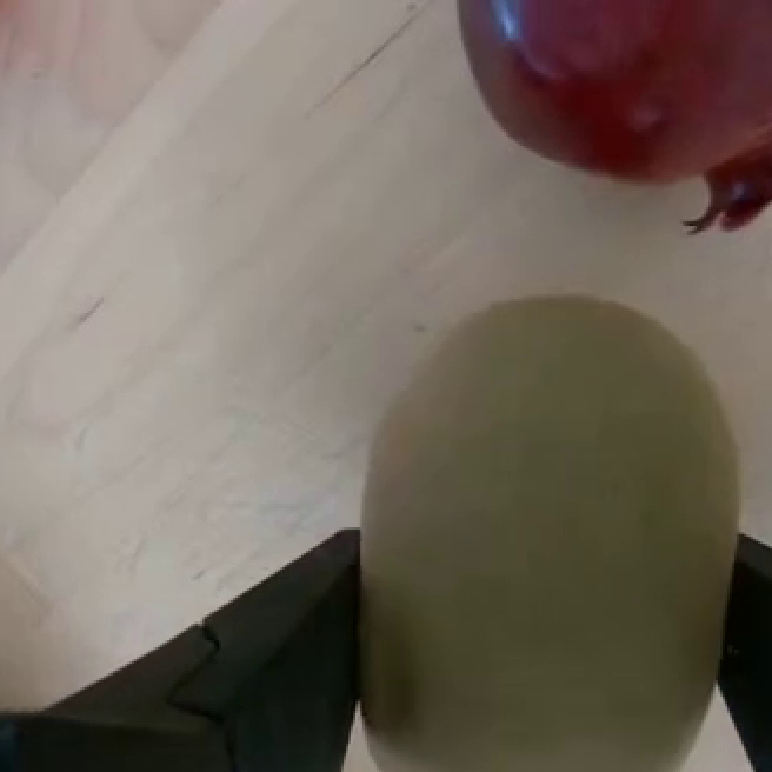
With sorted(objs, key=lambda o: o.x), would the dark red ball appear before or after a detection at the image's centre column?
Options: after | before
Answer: after
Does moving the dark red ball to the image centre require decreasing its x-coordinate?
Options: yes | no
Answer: yes
